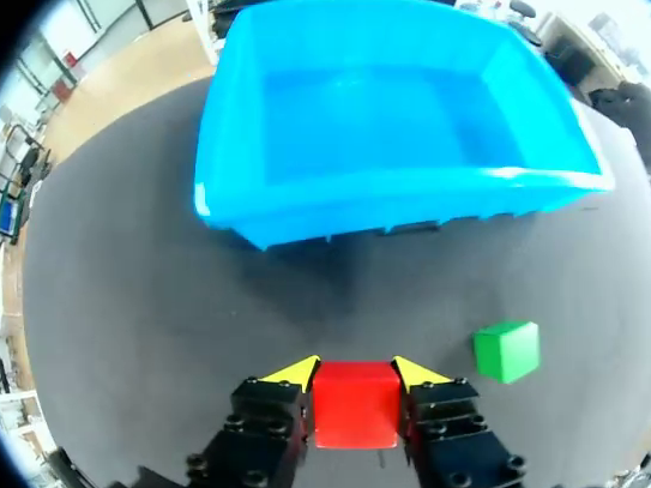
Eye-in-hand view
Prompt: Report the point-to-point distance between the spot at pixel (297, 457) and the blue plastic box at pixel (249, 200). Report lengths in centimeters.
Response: 8.2 centimetres

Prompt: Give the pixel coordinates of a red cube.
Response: (355, 404)

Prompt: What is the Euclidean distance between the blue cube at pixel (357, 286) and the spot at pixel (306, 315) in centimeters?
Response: Not in view

